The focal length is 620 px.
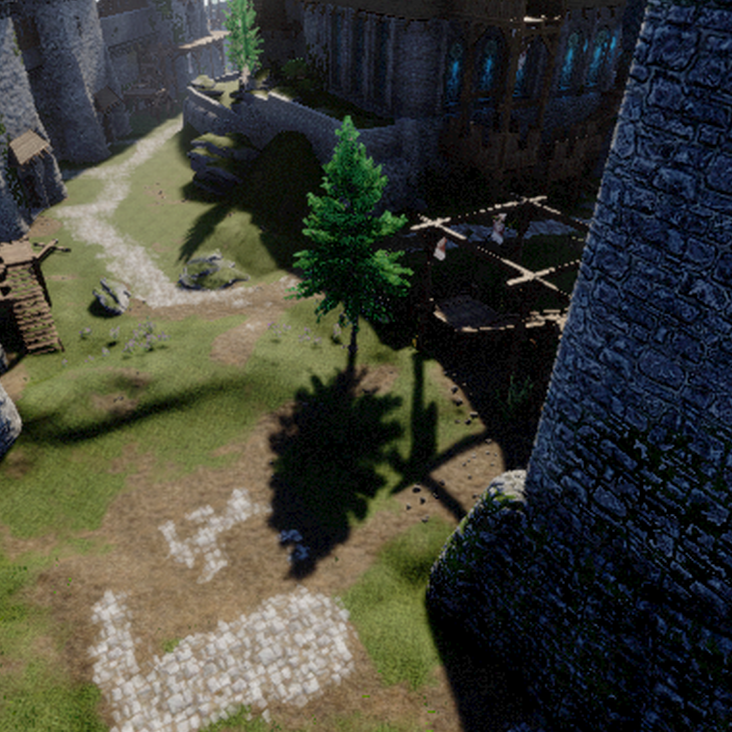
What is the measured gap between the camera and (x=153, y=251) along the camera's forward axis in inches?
1716

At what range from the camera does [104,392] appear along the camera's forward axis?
28.1 meters

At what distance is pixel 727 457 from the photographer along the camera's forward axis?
37.0 feet

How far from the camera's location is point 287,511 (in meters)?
23.3

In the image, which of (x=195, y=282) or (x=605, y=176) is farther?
(x=195, y=282)

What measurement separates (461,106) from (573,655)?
38994 mm

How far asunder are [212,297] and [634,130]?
3050cm

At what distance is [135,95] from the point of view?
69.6m

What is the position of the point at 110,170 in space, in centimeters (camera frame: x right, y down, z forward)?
(-2428, -1838, 5840)

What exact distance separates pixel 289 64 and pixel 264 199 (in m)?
15.1

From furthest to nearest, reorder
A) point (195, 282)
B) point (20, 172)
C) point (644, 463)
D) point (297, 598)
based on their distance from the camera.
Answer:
point (20, 172) > point (195, 282) > point (297, 598) > point (644, 463)

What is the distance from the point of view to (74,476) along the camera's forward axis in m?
24.8

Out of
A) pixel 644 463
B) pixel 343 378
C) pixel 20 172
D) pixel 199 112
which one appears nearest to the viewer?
pixel 644 463

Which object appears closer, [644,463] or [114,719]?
[644,463]

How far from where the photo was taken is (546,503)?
15.8 metres

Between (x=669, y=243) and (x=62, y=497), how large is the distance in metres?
22.7

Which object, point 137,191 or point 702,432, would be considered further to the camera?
point 137,191

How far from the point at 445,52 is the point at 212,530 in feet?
113

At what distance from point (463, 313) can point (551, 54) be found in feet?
57.5

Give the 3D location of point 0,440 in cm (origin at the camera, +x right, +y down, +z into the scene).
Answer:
(-1500, 307, 2452)

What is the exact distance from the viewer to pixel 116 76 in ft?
233

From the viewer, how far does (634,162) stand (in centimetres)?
1129

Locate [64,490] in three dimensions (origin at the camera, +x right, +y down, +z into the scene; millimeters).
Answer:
(-12186, 5041, 24116)
